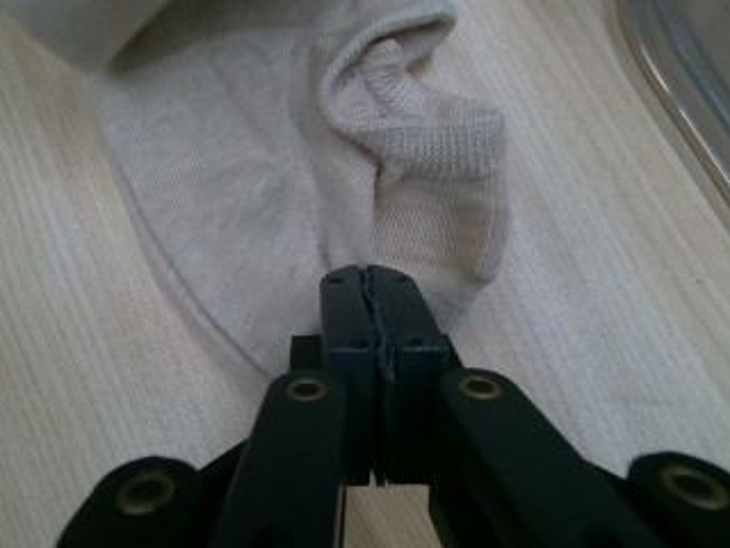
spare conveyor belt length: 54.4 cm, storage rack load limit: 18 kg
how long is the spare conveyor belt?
The spare conveyor belt is 54.4 cm long.

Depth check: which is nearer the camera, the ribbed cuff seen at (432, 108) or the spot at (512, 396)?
the spot at (512, 396)

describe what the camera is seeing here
A gripper with its jaws together is over a crumpled piece of knitted fabric on a flat surface, with part of a shiny rimmed object at the top right.

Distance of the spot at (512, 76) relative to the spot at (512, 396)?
3.6in

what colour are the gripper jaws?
The gripper jaws are black.

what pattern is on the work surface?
light wood grain

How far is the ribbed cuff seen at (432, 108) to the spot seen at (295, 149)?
1.2in

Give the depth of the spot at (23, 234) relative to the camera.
4.3in

